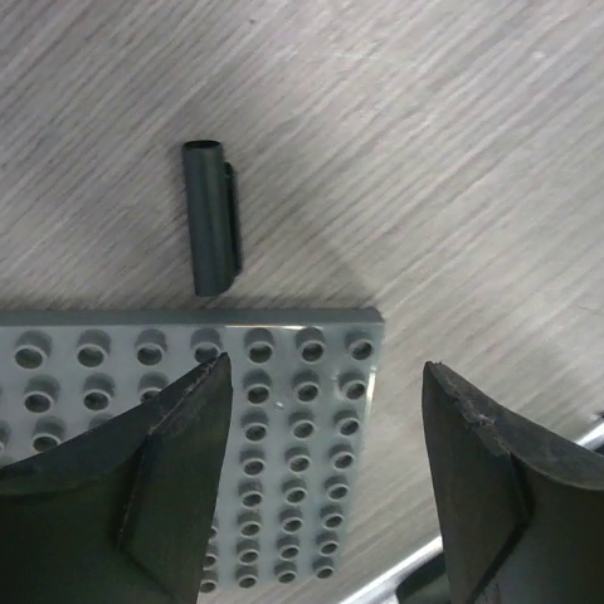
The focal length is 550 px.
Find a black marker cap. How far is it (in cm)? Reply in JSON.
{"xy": [212, 217], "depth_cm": 14.5}
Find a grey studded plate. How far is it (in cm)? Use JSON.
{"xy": [305, 390], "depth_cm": 18.5}
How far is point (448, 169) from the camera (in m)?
0.163
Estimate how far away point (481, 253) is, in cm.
18.0
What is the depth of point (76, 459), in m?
0.079
